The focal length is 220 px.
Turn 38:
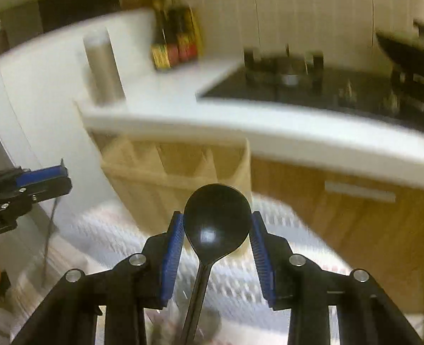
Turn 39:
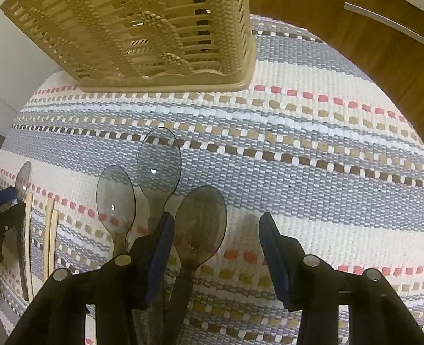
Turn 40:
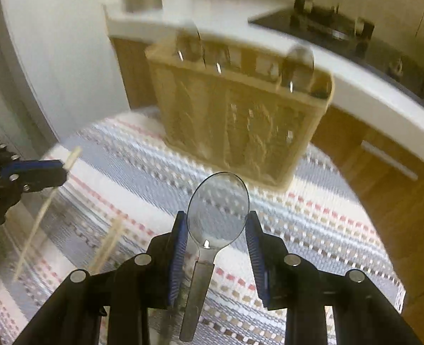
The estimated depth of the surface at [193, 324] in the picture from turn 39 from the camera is 12 cm.
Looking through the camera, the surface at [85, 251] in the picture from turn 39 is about 15 cm away.
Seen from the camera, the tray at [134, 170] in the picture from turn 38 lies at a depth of 23 cm.
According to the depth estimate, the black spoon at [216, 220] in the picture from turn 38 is 12 cm from the camera.
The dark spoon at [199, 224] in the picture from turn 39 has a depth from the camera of 14 cm.
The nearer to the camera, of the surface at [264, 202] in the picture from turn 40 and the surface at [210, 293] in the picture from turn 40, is the surface at [210, 293] in the picture from turn 40.
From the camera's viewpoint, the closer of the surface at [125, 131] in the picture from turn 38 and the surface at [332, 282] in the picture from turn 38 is the surface at [332, 282] in the picture from turn 38.
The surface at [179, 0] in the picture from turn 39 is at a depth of 9 cm.
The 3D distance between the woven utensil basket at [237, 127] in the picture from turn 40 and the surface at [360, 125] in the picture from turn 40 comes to 23 cm.
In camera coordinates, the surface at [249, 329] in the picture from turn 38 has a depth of 21 cm.
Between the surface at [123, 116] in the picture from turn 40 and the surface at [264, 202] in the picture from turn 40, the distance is 28 cm.
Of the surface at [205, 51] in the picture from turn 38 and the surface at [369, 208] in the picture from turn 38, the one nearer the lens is the surface at [369, 208] in the picture from turn 38.
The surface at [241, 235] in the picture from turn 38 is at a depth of 12 cm.
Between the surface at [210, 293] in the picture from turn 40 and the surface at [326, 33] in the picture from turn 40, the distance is 53 cm.
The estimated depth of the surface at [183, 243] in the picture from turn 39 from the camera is 14 cm.
